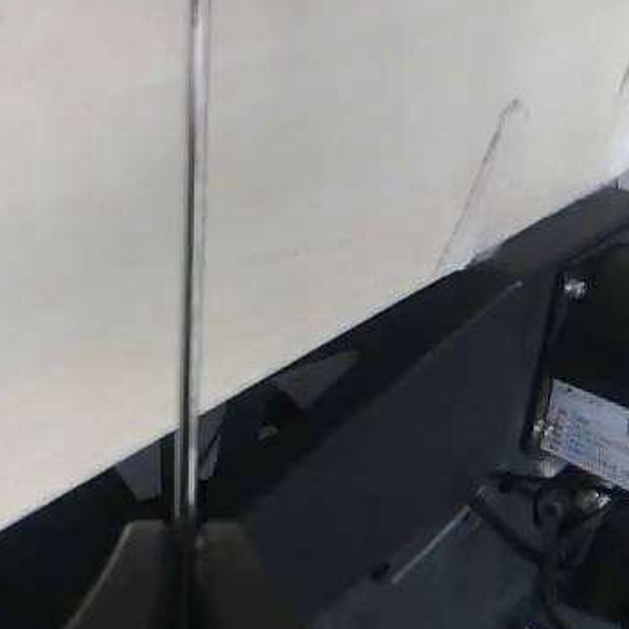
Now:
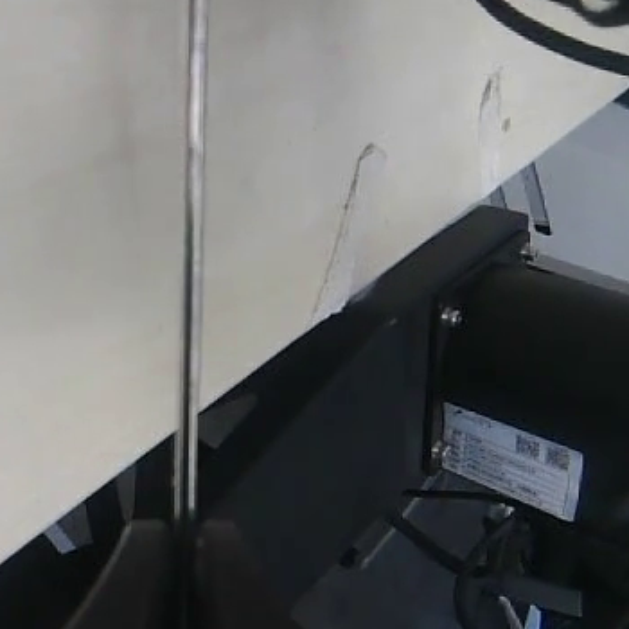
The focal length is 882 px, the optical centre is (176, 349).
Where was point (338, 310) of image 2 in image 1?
[462, 267]
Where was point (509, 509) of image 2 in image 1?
[603, 500]
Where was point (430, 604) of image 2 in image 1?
[455, 627]
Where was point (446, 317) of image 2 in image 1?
[570, 288]
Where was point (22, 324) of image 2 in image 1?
[176, 220]
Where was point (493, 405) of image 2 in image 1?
[608, 385]
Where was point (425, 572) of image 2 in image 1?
[453, 594]
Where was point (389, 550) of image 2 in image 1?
[420, 567]
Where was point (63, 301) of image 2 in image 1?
[216, 204]
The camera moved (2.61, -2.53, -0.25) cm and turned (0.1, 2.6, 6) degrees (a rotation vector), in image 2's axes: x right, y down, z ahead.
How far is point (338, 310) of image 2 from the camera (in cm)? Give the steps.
Same point in image 1: (462, 267)
Lens distortion: small
With the camera's turn undone = (462, 267) rotated by (-0.1, -2.6, -6) degrees = (409, 243)
Shift in x = 409 - 338 = 71 px
Pixels from centre = 409 - 176 = 233 px
Depth = (focal length * move right - pixels from centre * move ahead) / shift = (882 * 2.61 - 233 * (-0.25)) / 71 = (2302.02 - (-58.25)) / 71 = 2360.27 / 71 = 33.2 cm
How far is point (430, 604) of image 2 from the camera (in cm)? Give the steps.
Same point in image 1: (455, 627)
Lens distortion: small
With the camera's turn undone = (455, 627) rotated by (-0.1, -2.6, -6) degrees = (439, 597)
Shift in x = 439 - 430 = 9 px, too small to triangulate
Depth ≈ 273.9 cm
